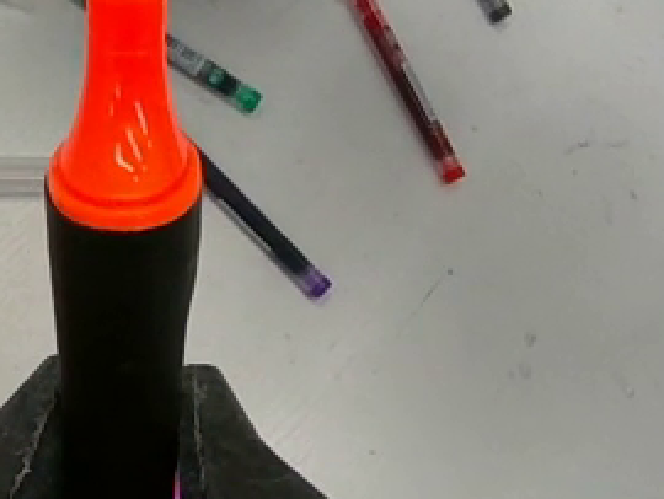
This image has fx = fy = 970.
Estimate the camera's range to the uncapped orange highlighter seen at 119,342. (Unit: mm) The uncapped orange highlighter seen at 119,342 sits 106 millimeters from the camera.
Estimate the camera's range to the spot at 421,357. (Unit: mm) The spot at 421,357 sits 426 millimeters from the camera.
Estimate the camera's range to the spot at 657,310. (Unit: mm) The spot at 657,310 sits 490 millimeters from the camera.
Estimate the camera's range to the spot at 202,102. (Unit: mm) The spot at 202,102 sits 411 millimeters from the camera.
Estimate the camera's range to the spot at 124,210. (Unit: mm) The spot at 124,210 sits 96 millimeters from the camera.
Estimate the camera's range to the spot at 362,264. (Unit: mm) The spot at 362,264 sits 425 millimeters from the camera.
